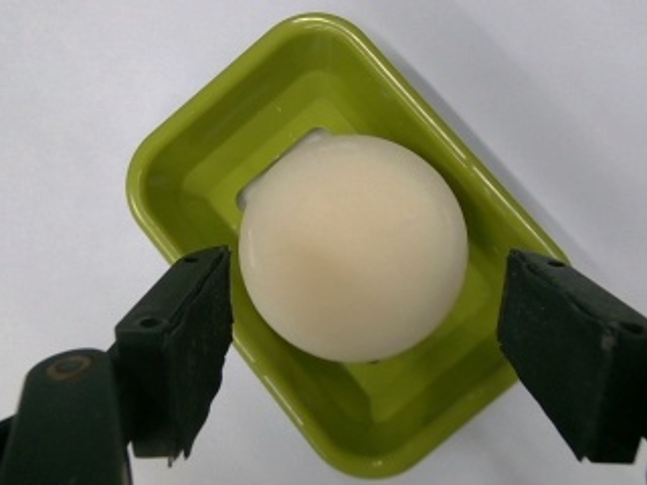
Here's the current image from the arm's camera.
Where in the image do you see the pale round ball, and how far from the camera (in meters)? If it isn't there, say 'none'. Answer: x=352, y=261, 0.114 meters
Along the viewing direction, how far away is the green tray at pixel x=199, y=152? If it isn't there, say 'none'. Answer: About 0.148 meters
